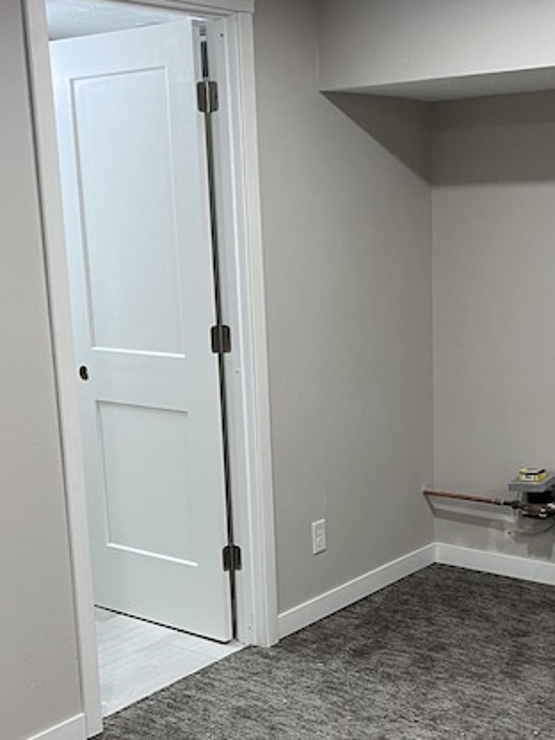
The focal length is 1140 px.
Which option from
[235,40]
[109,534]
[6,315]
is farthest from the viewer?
[109,534]

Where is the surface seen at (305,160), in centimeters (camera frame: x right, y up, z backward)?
(10, 71, -399)

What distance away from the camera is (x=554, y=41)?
3.43 metres

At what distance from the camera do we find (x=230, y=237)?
3.80 m

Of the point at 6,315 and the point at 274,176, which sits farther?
the point at 274,176

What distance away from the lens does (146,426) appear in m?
4.14

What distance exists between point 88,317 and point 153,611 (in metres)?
1.11

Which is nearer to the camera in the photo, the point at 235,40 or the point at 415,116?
the point at 235,40

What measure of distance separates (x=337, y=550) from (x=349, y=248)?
1.12 meters

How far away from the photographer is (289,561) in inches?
159

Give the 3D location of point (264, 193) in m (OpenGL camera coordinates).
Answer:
(-0.04, 0.58, -3.83)

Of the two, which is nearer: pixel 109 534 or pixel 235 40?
pixel 235 40

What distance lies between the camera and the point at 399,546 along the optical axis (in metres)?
4.59

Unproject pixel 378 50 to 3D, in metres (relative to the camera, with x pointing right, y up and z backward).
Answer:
(0.33, 1.05, -3.84)

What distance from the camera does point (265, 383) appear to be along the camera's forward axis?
12.7 ft

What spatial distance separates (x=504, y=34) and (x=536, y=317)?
1.20 meters

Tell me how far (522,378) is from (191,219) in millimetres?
1468

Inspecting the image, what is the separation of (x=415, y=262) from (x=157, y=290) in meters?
1.11

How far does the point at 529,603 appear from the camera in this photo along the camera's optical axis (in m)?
4.23

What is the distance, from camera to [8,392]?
122 inches

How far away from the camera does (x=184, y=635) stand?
162 inches

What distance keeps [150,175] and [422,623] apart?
1.85m

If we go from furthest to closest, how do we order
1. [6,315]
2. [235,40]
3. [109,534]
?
[109,534], [235,40], [6,315]
